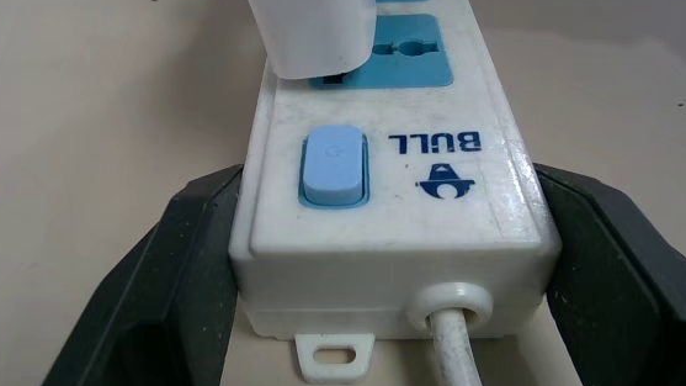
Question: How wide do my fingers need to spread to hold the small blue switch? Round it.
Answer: 1 cm.

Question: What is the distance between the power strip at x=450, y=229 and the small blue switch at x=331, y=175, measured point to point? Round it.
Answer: 2 cm.

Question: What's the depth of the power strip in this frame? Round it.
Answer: 8 cm.

